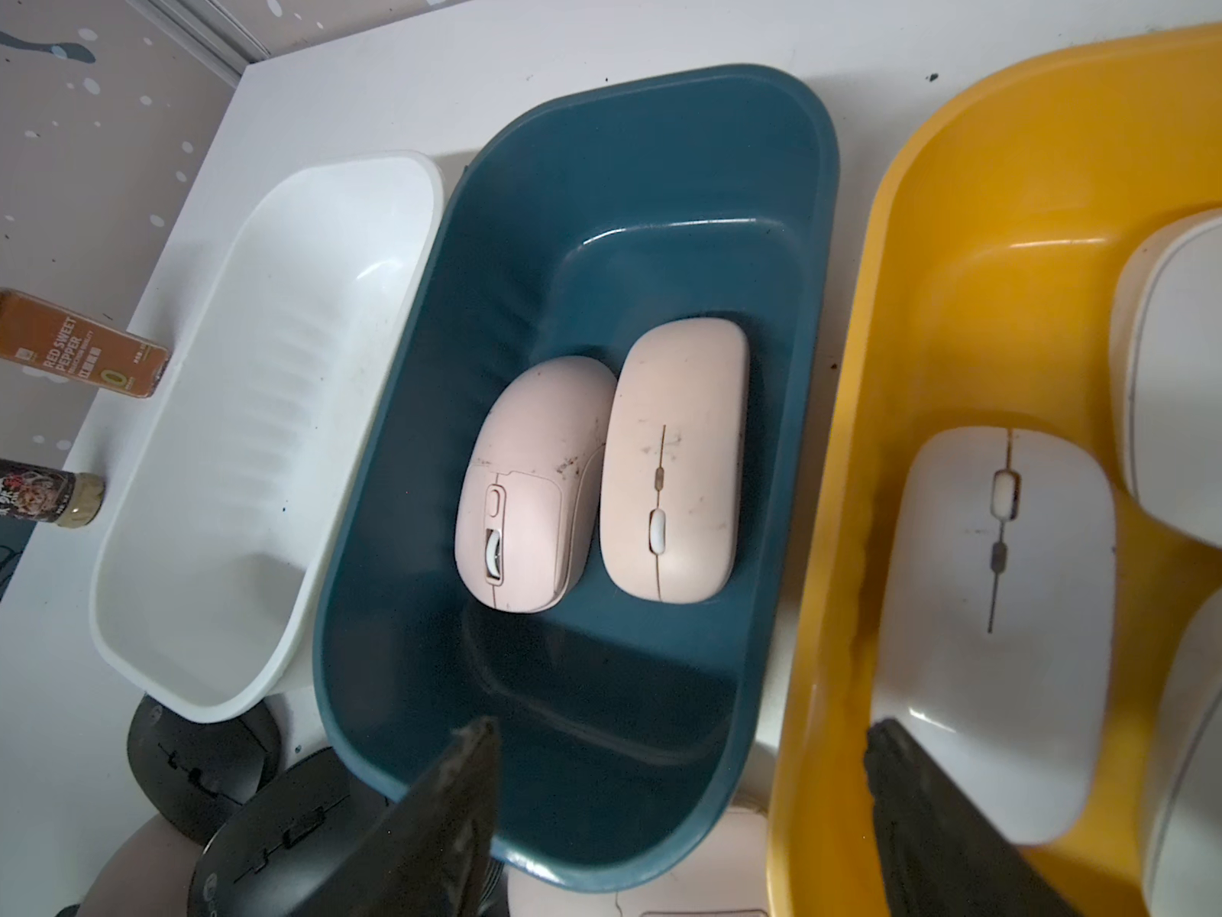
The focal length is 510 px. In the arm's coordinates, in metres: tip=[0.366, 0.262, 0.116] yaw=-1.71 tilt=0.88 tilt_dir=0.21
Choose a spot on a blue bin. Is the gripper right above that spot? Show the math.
Blue bin: at (644, 208)
Spot straight below the gripper: (739, 723)
Gap right in the image ≈ -0.053 m
Gap up in the image ≈ 0.201 m
Image right, in the arm's axes = (cos(yaw), sin(yaw)) = (cos(-1.71), sin(-1.71)) = (-0.139, -0.990)
Image up, in the arm's axes = (-sin(yaw), cos(yaw)) = (0.990, -0.139)
Move = gap right * image right + gap up * image up = -0.053 * (-0.139, -0.990) + 0.201 * (0.990, -0.139) = (0.206, 0.025) m
Goal = tip + move = (0.366, 0.262) + (0.206, 0.025) = (0.572, 0.287) m
Distance to move = sqrt(0.206^2 + 0.025^2) = 0.208 m
Lined up (within 0.02 m)? 0.208 >= 0.02, so no
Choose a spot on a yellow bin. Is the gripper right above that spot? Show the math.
Yellow bin: at (1112, 138)
Spot straight below the gripper: (739, 723)
Gap right in the image ≈ 0.113 m
Gap up in the image ≈ 0.149 m
Image right, in the arm's axes = (cos(yaw), sin(yaw)) = (cos(-1.71), sin(-1.71)) = (-0.139, -0.990)
Image up, in the arm's axes = (-sin(yaw), cos(yaw)) = (0.990, -0.139)
Move = gap right * image right + gap up * image up = 0.113 * (-0.139, -0.990) + 0.149 * (0.990, -0.139) = (0.132, -0.133) m
Goal = tip + move = (0.366, 0.262) + (0.132, -0.133) = (0.498, 0.129) m
Distance to move = sqrt(0.132^2 + (-0.133)^2) = 0.187 m
Lined up (within 0.02 m)? 0.187 >= 0.02, so no
